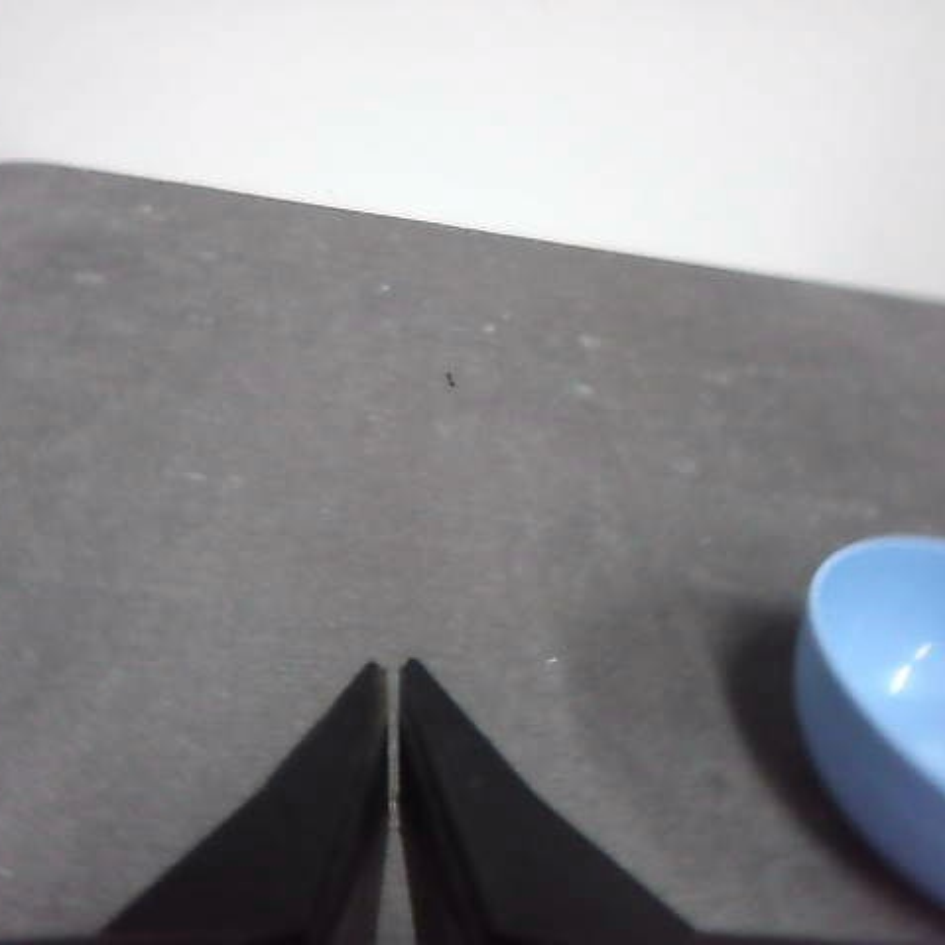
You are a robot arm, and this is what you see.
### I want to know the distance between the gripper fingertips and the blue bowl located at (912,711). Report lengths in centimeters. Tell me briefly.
From the fingertips, the distance to the blue bowl located at (912,711) comes to 24.8 cm.

